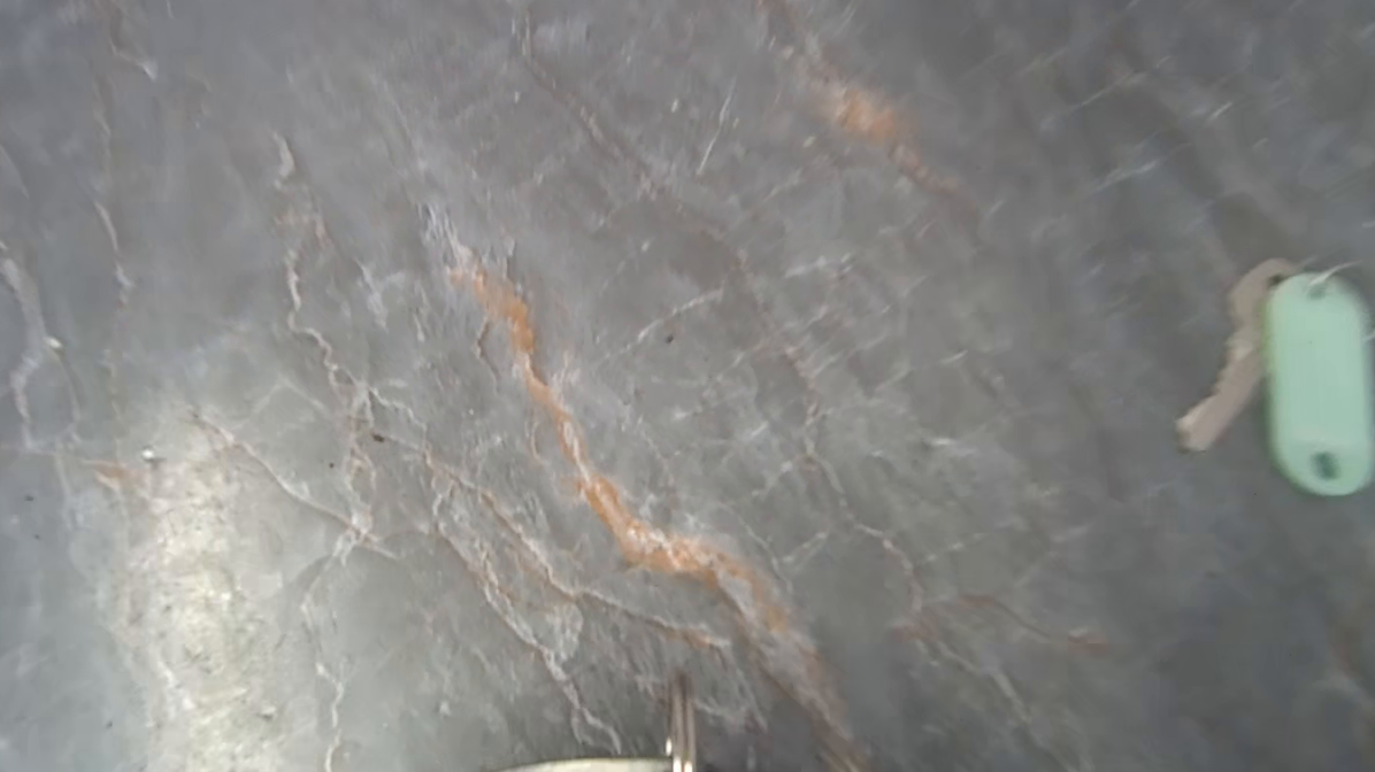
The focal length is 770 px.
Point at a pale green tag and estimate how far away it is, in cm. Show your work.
Pixel: (1319, 344)
Edge pixels: (1314, 273), (1327, 496)
Size in pixels = √((1327 - 1314)² + (496 - 273)²) = 223 px
True size ≈ 5.0 cm
Distance from the camera = focal length · true size / size in pixels = 770 · 5.0 / 223 = 17.3 cm
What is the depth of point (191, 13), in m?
0.198
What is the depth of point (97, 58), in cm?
19.3
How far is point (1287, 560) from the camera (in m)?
0.166
